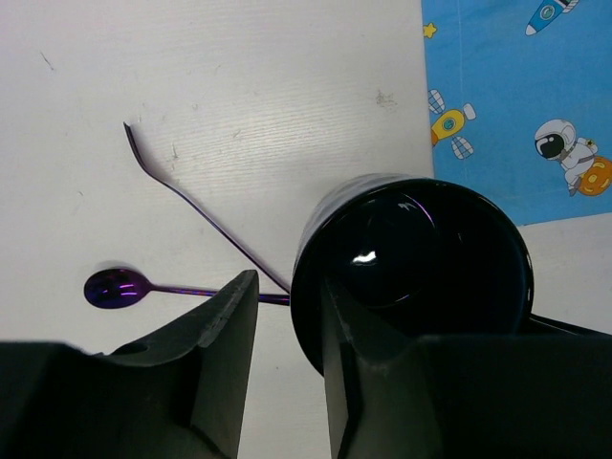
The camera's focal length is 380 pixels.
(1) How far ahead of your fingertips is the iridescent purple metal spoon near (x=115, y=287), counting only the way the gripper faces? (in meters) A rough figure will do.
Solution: ~0.09 m
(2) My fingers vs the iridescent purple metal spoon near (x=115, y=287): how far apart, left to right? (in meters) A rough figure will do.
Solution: Left 0.16 m
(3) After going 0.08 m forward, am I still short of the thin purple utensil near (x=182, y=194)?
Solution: Yes
